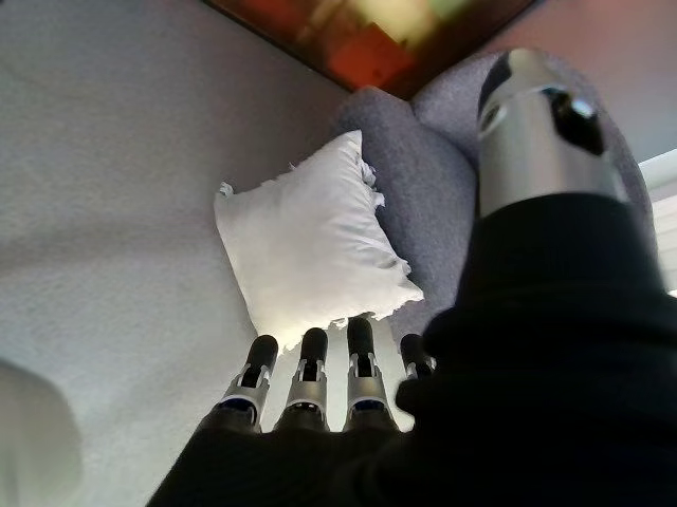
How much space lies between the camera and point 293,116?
1.103 metres

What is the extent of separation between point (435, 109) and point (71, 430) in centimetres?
98.2

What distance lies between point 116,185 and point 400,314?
0.642 m

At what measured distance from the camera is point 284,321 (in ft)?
2.244

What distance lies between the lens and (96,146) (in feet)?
2.086

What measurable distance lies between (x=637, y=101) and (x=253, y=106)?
1.200 metres

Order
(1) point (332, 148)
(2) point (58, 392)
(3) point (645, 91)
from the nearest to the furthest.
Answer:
(2) point (58, 392)
(1) point (332, 148)
(3) point (645, 91)

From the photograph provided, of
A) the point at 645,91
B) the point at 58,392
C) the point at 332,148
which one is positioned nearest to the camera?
the point at 58,392

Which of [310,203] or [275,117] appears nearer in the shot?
[310,203]

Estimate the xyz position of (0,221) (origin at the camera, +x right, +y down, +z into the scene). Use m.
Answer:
(-0.530, -0.059, 0.505)

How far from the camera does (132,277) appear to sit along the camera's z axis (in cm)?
60.8

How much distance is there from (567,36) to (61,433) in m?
1.735

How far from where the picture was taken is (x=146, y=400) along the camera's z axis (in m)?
0.565

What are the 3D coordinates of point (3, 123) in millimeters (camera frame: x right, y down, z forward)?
(-567, -232, 541)

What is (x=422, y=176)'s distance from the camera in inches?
28.97

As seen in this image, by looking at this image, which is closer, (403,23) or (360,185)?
(360,185)

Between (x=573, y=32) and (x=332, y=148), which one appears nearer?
(x=332, y=148)

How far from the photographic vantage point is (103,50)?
70.8cm

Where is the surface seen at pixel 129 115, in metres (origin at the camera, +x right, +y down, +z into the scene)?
(-0.449, -0.311, 0.702)

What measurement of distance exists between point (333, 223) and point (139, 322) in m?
0.403

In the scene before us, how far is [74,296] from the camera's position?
21.30 inches

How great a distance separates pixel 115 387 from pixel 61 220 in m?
0.302

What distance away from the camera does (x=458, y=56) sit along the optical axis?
140.1 cm
